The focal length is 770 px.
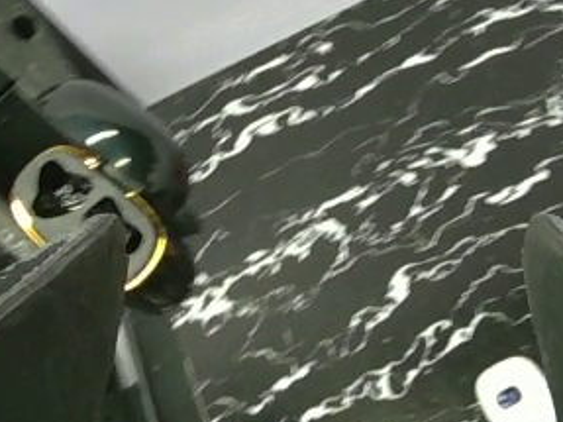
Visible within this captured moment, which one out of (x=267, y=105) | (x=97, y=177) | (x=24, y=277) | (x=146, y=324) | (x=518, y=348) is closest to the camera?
(x=24, y=277)

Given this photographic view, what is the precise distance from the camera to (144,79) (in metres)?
0.834

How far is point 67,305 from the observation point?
4.84 inches

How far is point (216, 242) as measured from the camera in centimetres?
68.1

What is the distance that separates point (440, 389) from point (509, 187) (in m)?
0.177

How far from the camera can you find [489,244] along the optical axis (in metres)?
0.601

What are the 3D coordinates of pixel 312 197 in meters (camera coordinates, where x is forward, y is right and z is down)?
(0.675, 0.028, -0.013)

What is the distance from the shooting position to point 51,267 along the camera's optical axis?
4.67 inches

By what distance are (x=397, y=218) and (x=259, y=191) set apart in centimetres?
13.1

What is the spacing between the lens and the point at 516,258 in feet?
1.929

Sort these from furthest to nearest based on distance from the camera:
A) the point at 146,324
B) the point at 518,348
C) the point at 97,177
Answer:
1. the point at 146,324
2. the point at 518,348
3. the point at 97,177

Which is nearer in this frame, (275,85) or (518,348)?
(518,348)

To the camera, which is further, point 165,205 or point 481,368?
point 481,368

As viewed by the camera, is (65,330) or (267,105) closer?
(65,330)

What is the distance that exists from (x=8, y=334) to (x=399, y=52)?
26.62 inches

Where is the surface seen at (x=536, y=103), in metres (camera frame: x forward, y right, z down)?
(0.659, 0.224, -0.094)

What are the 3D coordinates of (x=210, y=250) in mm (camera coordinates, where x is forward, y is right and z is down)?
(677, -60, 33)

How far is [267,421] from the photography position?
1.900ft

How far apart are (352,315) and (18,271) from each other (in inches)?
19.70

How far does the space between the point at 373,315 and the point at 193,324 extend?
0.491ft

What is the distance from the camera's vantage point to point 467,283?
1.933ft

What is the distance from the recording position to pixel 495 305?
0.573m

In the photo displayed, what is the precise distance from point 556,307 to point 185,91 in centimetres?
69.7
